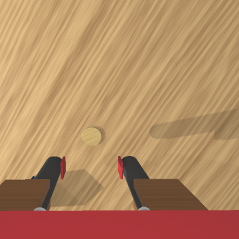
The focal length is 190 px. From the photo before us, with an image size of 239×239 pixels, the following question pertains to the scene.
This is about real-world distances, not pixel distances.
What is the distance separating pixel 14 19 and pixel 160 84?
14.0 centimetres

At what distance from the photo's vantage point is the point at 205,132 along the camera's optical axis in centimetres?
19.1

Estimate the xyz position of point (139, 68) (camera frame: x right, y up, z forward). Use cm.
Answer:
(1.7, 4.5, 17.4)

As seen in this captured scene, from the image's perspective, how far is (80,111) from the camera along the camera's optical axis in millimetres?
174

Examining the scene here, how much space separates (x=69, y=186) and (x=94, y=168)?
3.1cm

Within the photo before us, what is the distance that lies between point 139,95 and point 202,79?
0.057m

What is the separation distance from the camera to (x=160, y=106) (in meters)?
0.182

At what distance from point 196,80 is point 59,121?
12.9 centimetres

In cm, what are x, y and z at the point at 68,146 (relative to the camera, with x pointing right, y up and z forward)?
(-4.8, -2.6, 17.8)

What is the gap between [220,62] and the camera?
0.182 meters

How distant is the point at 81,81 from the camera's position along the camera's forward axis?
0.558 ft

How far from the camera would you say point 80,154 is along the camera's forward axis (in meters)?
0.181

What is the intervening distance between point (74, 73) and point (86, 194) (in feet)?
0.384

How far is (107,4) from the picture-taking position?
0.163 m

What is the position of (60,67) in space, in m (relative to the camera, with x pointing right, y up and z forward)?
(-0.053, 0.046, 0.166)

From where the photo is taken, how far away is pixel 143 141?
18.6 centimetres

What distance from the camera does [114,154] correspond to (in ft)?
0.606
